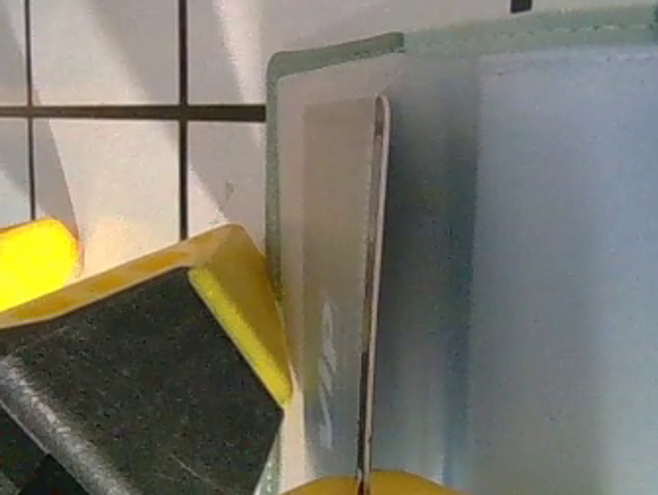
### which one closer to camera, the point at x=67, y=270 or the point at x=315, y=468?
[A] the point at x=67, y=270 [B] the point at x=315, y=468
[B]

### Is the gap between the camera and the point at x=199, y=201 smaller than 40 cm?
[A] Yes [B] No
[A]

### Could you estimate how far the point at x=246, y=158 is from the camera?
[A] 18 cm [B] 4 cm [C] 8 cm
[A]

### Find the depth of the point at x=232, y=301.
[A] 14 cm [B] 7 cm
[A]

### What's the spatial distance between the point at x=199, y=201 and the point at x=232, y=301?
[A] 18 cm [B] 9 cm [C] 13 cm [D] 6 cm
[D]

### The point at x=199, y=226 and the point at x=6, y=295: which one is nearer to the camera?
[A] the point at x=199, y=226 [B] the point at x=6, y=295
[A]

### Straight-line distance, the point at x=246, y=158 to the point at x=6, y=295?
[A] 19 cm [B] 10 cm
[B]

